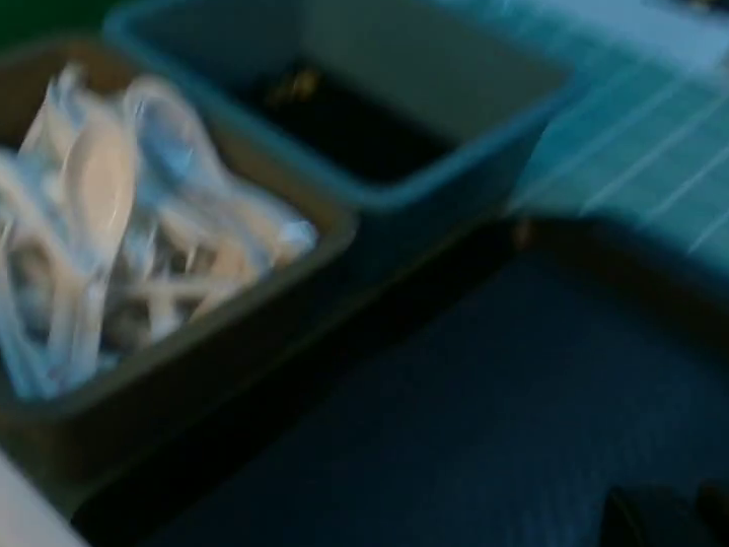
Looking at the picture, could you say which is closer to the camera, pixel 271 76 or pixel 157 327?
pixel 157 327

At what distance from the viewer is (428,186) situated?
568 millimetres

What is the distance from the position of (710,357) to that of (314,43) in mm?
453

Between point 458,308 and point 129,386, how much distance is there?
0.848 feet

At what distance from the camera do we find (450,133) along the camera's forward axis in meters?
0.76

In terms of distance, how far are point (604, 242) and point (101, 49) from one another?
0.38 metres

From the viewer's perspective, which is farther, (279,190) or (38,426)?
(279,190)

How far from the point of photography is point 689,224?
71.4cm

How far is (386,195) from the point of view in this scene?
55.5 centimetres

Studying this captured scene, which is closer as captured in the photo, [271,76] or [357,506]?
[357,506]

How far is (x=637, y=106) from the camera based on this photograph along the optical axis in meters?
0.86

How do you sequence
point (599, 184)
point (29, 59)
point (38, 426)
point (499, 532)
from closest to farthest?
point (38, 426), point (499, 532), point (29, 59), point (599, 184)

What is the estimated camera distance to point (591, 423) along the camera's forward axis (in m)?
0.55

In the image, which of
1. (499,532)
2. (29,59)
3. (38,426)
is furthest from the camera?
(29,59)

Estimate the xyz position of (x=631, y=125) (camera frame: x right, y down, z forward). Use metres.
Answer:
(0.233, -0.129, 0.825)

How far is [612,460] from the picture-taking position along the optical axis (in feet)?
1.73

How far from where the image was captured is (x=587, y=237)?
0.64m

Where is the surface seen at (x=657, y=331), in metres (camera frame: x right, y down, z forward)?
(0.192, 0.038, 0.613)

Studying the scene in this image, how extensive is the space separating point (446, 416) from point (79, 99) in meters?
0.30

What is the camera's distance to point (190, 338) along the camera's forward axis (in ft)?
1.50

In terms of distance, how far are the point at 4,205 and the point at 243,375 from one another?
0.559 feet

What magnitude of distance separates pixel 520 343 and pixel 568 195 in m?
0.19

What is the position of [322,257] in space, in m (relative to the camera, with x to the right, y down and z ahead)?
(-0.023, -0.009, 0.512)
